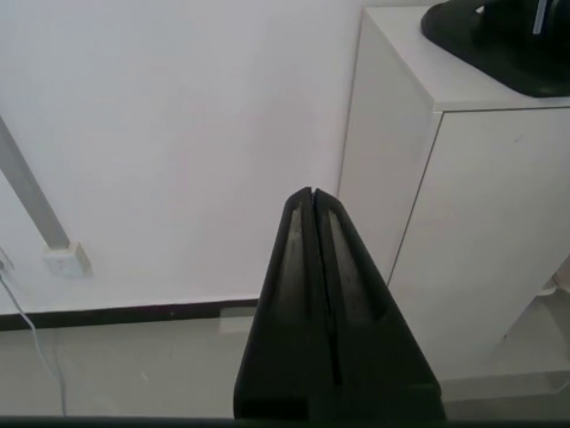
Relative to the camera, is the point at (65, 36) farther off than the cabinet seen at (496, 178)?

yes

Relative to the camera, is the point at (44, 302) farther off than the point at (37, 73)?

yes

Relative to the camera, is the point at (7, 218) farther off than the point at (552, 342)?

no

Relative to the camera, is the point at (14, 150) farther off than the point at (474, 263)?

yes

